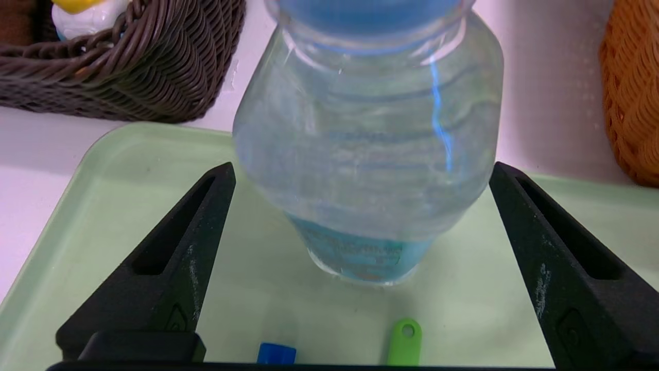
Which is closest to the camera between the point at (137, 88) and the point at (119, 175)? The point at (137, 88)
For this photo, is the point at (19, 260) or the point at (33, 170) closer to the camera? The point at (19, 260)
The point at (110, 189) — depth? Around 23.3 cm
What's the camera's distance to the point at (583, 167)? Around 21.1 cm
Let me check the distance from the point at (137, 88) to the point at (19, 260). Around 14.5 cm
Is the point at (585, 293) more than 10 cm from where the picture was taken? Answer yes or no. No
Work out how far the point at (119, 175) is from the point at (33, 170). Around 7.3 cm
